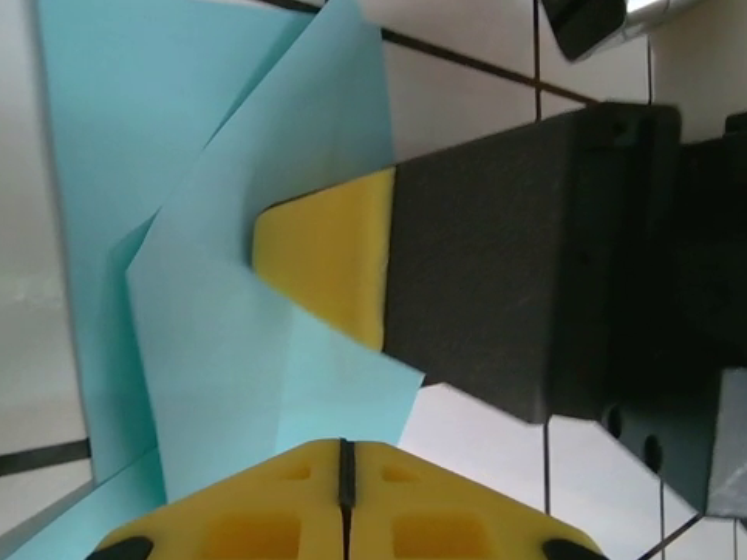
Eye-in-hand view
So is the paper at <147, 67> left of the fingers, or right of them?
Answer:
left
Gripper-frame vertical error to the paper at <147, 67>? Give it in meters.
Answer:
up 0.049m
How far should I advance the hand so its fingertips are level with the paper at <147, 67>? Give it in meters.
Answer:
0.064m
